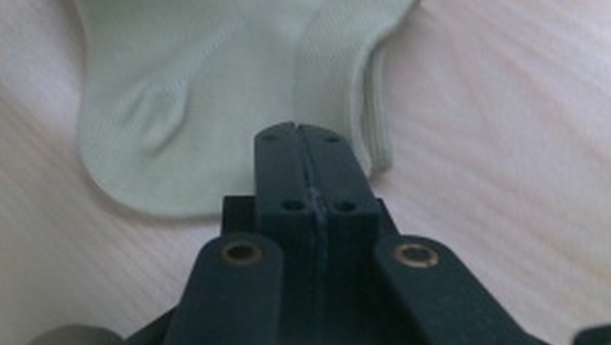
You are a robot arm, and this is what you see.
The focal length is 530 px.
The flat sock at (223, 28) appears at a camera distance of thirteen centimetres.
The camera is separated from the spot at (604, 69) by fifteen centimetres.
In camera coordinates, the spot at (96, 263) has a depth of twelve centimetres.
